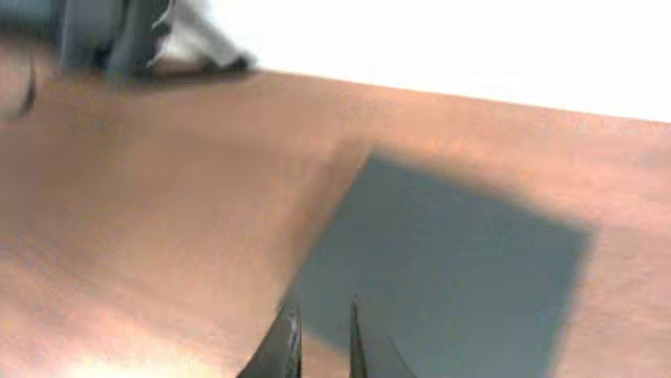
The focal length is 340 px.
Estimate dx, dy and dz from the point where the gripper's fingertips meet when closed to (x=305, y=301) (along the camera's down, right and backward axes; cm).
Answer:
(6.3, -2.3, -19.9)

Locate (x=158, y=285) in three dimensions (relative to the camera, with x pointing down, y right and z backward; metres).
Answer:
(0.122, -0.218, -0.425)

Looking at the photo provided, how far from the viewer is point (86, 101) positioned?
2.079 ft

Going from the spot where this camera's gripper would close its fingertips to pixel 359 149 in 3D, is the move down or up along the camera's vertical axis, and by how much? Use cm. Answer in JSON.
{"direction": "up", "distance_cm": 8.6}

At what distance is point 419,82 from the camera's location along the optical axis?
487 mm

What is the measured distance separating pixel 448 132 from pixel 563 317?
0.839ft

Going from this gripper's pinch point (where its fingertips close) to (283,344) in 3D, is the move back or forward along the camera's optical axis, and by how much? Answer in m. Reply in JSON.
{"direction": "back", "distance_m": 0.028}

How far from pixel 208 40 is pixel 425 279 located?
23.9 centimetres

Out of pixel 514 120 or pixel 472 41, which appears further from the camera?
pixel 514 120

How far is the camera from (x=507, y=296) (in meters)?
0.26

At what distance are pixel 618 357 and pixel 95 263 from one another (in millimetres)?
600

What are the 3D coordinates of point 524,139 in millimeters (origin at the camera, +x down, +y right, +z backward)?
(-60, 235, -414)

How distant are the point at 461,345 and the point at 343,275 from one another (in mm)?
106

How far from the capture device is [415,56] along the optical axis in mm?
448

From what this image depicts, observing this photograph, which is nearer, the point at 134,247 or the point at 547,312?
the point at 547,312

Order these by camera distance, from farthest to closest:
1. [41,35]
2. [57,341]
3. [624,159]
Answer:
1. [57,341]
2. [624,159]
3. [41,35]

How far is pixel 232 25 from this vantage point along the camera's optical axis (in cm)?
52.4

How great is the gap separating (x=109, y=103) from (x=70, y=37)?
1.735 feet

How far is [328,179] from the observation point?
446mm

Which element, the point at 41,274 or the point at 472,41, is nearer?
the point at 472,41

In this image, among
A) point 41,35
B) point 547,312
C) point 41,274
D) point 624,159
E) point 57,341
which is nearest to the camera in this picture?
point 41,35

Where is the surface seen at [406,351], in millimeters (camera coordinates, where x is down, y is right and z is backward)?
(124, 56, -258)

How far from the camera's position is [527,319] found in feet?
0.82

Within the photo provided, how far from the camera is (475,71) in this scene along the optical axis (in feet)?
1.43

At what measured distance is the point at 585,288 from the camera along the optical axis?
328 millimetres

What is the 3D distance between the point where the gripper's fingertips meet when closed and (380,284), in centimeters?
20.0

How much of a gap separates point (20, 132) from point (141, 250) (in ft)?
1.36
